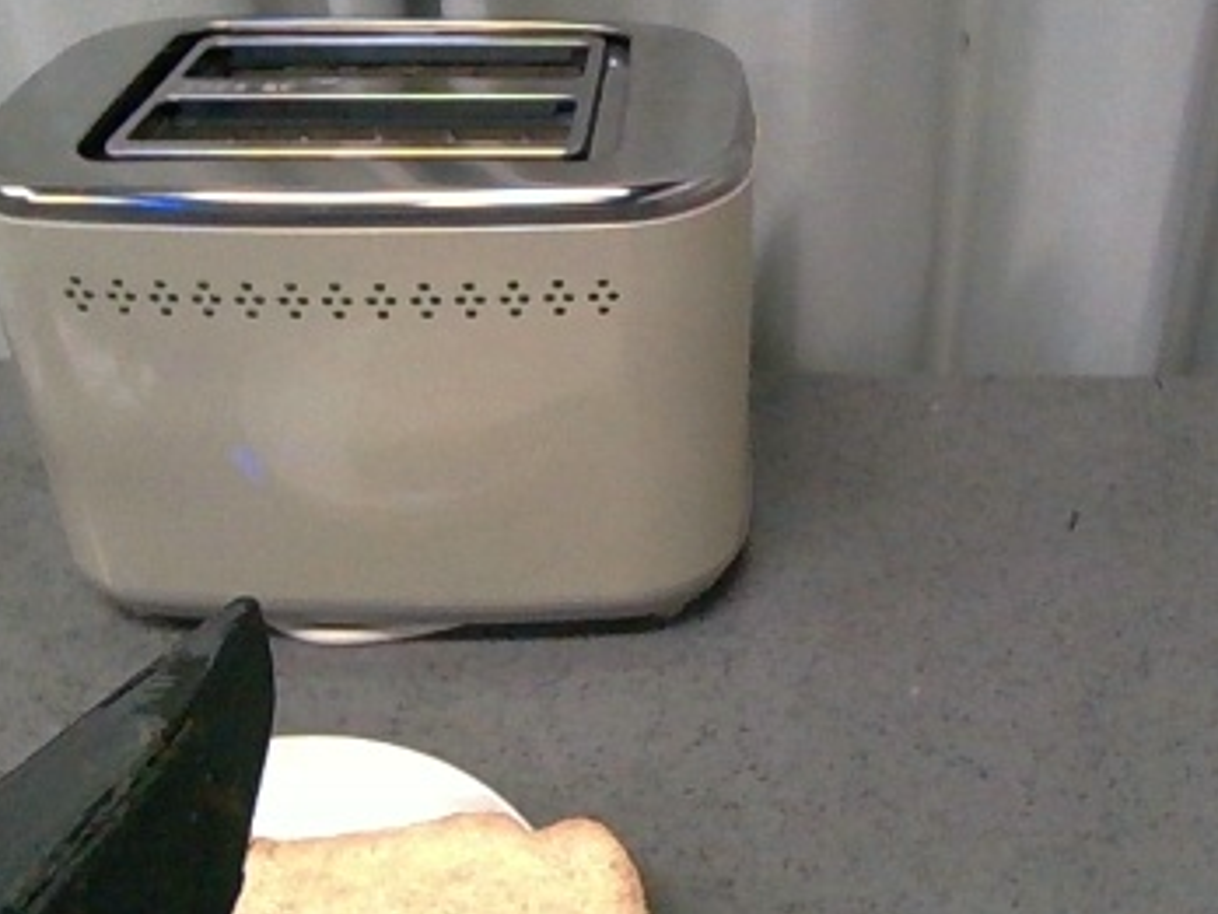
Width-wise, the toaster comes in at 23.6 centimeters.
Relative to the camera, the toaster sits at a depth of 42.4 centimeters.
